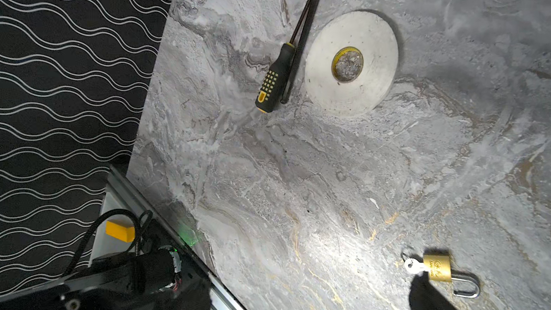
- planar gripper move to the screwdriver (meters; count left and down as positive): (0.05, -0.03)
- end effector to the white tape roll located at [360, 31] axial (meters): 0.25
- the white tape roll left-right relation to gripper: right
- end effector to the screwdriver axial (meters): 0.27
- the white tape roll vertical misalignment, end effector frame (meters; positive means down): -0.09
